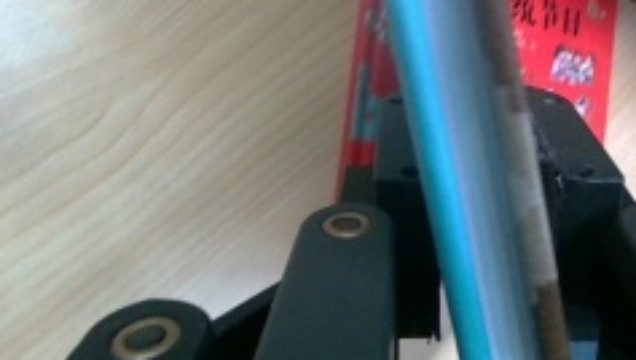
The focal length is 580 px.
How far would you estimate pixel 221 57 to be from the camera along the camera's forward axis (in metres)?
0.261

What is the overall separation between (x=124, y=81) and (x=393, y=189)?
192mm

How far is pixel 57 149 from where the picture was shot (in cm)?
24.2

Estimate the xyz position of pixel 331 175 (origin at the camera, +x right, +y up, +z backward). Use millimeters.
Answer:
(7, 2, -286)

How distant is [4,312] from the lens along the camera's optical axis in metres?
0.242

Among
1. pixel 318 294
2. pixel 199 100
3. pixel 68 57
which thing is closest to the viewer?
pixel 318 294

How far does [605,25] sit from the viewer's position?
0.334 metres

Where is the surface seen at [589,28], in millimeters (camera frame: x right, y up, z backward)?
(165, 92, -328)

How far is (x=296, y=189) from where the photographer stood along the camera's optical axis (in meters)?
0.280

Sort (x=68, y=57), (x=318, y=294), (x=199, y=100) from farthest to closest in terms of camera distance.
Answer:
1. (x=199, y=100)
2. (x=68, y=57)
3. (x=318, y=294)

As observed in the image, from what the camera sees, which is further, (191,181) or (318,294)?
(191,181)

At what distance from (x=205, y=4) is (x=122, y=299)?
0.127 m

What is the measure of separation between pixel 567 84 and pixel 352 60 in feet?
0.450

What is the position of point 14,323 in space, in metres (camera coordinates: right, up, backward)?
(-0.111, -0.053, -0.244)

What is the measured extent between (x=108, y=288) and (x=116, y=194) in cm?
3.8

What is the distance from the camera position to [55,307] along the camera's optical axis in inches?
9.79

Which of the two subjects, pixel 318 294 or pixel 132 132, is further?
pixel 132 132

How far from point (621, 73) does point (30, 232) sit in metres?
0.339

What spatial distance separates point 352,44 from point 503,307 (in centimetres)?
23.2

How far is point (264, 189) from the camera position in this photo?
27.4 cm

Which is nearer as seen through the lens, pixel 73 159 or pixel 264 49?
pixel 73 159

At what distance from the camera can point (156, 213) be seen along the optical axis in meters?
0.258

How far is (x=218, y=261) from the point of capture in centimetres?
27.0
